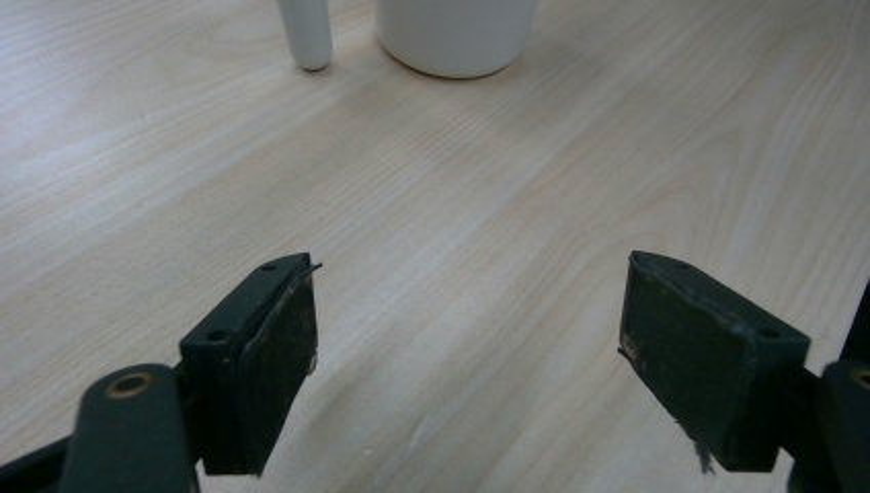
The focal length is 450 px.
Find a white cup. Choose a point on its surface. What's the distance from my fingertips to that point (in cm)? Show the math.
Where the fingertips would meet: pixel (473, 276), depth: about 11.4 cm
White cup: pixel (458, 38), depth: about 17.5 cm
Forward = object depth - fingertip depth = 17.5 - 11.4 = 6.1 cm
Right of the fingertips: about 0.0 cm
Down from the fingertips: about -9.0 cm
Straight-line distance = sqrt(forward^2 + right^2 + down^2) = sqrt(6.1^2 + 0.0^2 + (-9.0)^2) = 10.9 cm
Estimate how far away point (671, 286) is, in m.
0.08
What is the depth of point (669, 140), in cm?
18.5
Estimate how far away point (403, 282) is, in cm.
13.9
